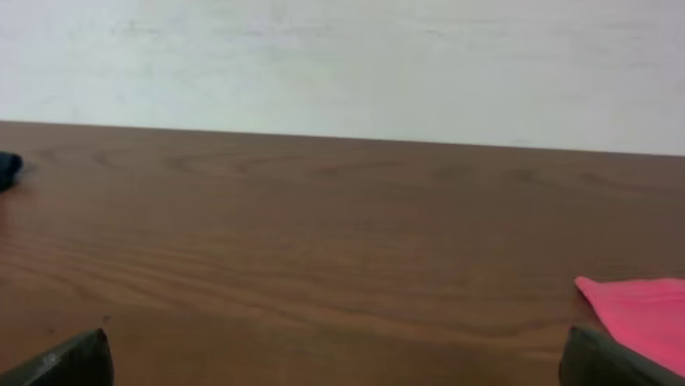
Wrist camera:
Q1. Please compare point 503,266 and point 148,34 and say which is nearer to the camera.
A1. The nearer one is point 503,266.

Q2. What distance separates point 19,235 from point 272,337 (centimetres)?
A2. Somewhere around 29.7 cm.

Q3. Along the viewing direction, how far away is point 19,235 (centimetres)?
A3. About 43.6 cm from the camera.

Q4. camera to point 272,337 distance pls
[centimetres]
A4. About 32.0 cm from the camera.

